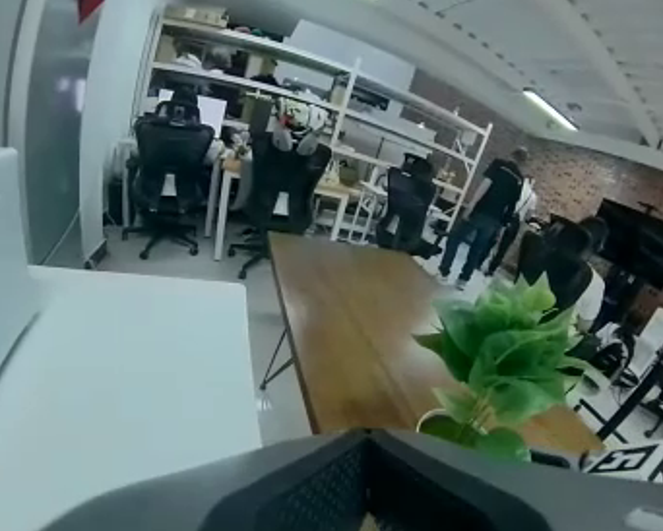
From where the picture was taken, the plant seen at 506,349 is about 0.22 m away.
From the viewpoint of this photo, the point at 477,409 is 0.25 m away.
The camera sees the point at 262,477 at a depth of 0.06 m.
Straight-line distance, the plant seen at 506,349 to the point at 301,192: 1.93 m.
